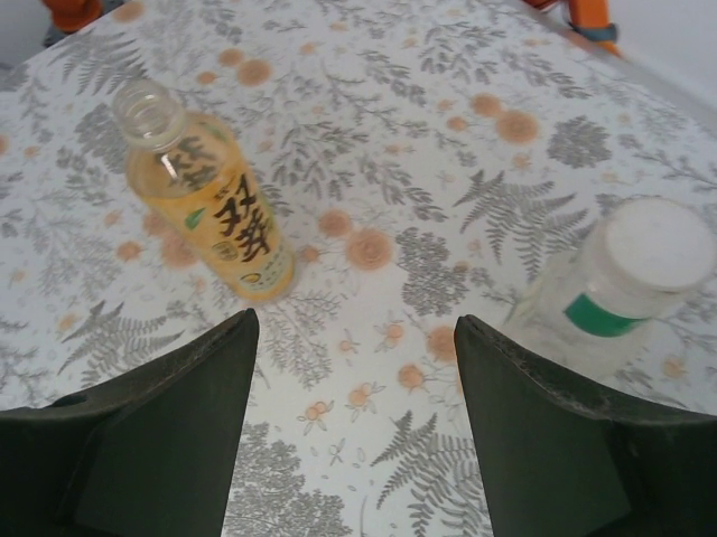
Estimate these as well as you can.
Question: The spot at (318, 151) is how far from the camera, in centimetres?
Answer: 44.2 centimetres.

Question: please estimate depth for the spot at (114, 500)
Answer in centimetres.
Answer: 6.6 centimetres.

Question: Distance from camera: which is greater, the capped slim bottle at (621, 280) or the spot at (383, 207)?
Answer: The spot at (383, 207).

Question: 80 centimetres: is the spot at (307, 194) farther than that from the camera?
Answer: No.

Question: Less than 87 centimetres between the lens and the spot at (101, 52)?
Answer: Yes.

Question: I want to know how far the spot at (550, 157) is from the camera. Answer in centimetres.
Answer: 41.5 centimetres.

